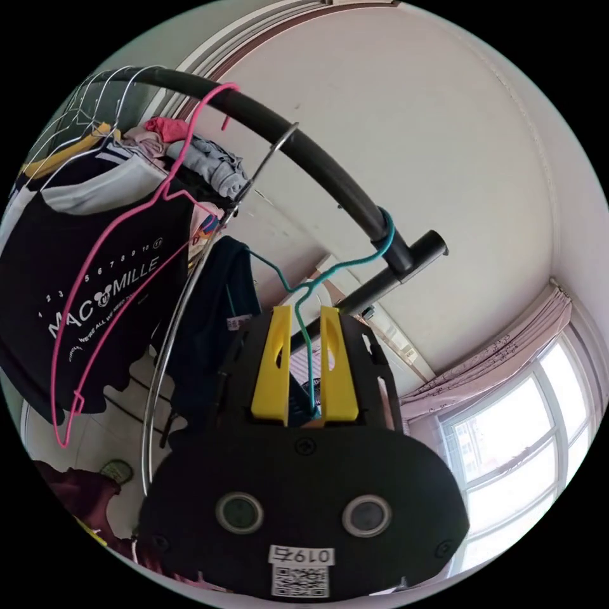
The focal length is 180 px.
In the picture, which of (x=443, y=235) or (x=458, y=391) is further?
(x=458, y=391)

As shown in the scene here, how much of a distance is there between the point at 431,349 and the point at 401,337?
1.555 feet

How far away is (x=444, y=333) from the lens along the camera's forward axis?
131.5 centimetres

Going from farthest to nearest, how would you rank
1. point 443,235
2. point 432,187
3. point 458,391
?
1. point 458,391
2. point 443,235
3. point 432,187

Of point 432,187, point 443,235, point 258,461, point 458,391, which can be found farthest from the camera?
point 458,391

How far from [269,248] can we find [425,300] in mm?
1140

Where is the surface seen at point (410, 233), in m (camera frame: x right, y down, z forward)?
(0.618, -0.451, 0.896)

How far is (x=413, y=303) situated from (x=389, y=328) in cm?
25.8

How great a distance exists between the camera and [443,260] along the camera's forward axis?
96.8cm

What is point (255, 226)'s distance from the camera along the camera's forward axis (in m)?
0.920

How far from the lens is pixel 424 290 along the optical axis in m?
1.093

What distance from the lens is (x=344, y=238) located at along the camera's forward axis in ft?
3.082

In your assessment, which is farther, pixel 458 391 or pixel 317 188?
pixel 458 391

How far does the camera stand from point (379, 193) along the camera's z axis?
792 millimetres

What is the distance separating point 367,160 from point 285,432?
42.61 inches

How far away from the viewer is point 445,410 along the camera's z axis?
4.831 feet

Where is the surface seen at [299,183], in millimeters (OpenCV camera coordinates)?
(-35, -643, 782)

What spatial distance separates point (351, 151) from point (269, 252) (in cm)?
71.9

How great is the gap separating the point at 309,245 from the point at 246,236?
0.372 meters

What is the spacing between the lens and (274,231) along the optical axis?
93.5 cm

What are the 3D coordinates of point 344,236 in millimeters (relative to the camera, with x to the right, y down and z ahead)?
(210, -407, 933)

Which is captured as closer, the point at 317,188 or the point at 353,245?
the point at 317,188

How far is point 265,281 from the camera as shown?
110.3 centimetres
